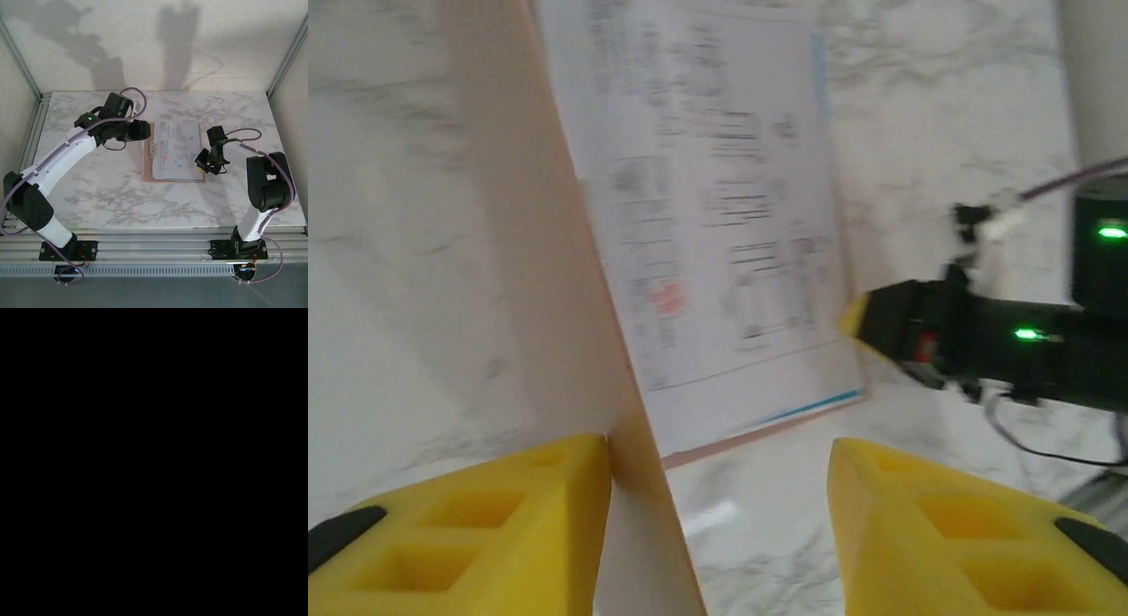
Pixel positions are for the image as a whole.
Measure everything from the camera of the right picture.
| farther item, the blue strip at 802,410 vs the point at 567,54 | the blue strip at 802,410 |
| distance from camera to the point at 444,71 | 276 mm |
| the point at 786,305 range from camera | 376 mm |
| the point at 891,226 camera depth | 430 mm |
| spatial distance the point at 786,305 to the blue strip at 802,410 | 79 mm |
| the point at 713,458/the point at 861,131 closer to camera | the point at 713,458 |
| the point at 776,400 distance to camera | 368 mm |
